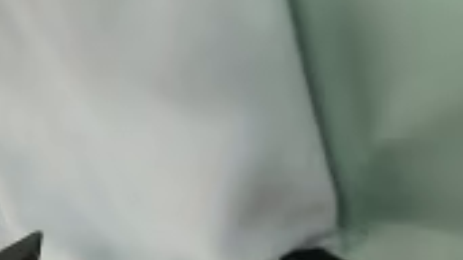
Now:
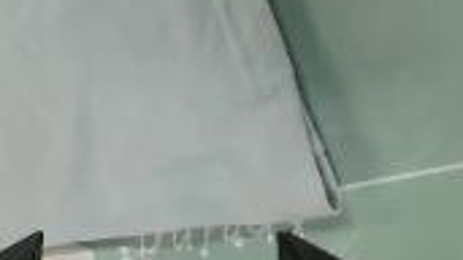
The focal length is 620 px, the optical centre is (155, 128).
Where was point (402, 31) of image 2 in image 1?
out of view
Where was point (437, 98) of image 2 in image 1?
out of view
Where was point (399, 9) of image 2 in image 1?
out of view
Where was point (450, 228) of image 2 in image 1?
out of view
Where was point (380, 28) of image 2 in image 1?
out of view
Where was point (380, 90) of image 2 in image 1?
out of view
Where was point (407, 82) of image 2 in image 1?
out of view
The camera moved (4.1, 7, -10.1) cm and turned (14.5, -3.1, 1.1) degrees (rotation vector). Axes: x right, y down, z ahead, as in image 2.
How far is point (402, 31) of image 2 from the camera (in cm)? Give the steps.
Match in image 1: out of view, so can't triangulate
Depth by eye ≈ 19.3 cm
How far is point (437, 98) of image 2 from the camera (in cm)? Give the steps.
Match in image 1: out of view, so can't triangulate
Depth by eye ≈ 19.4 cm
